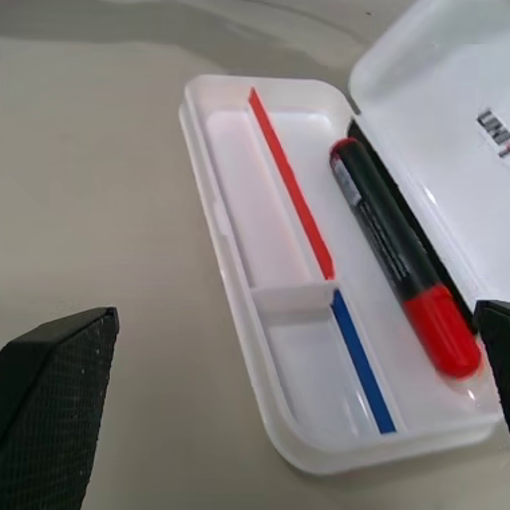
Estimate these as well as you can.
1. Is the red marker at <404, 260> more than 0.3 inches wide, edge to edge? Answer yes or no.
yes
